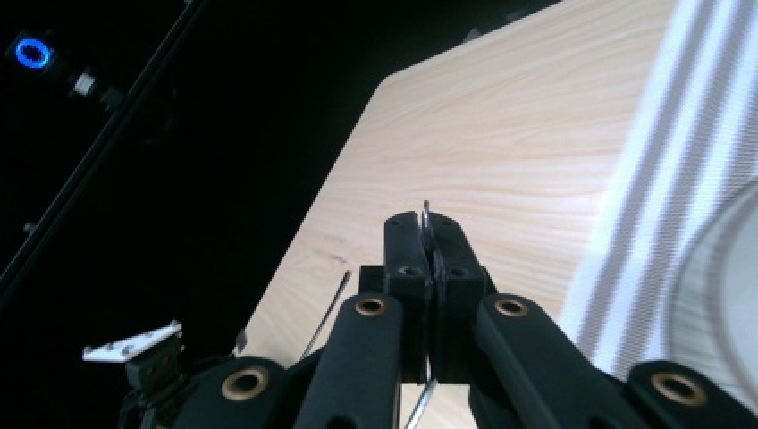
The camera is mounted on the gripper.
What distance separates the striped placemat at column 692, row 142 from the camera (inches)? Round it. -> 9 inches
